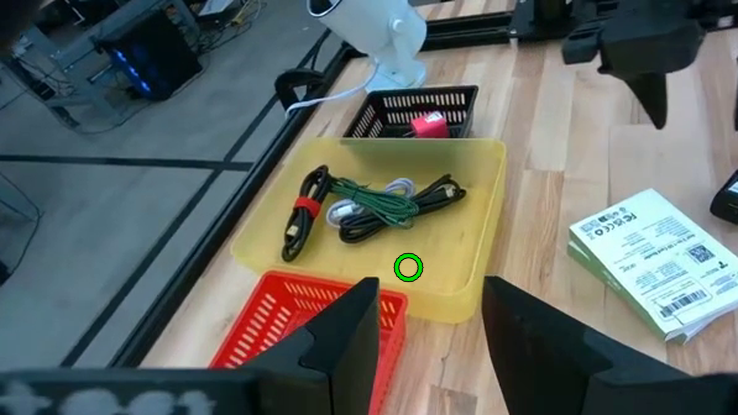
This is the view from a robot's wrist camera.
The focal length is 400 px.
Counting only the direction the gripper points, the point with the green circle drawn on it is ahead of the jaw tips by 28 centimeters.
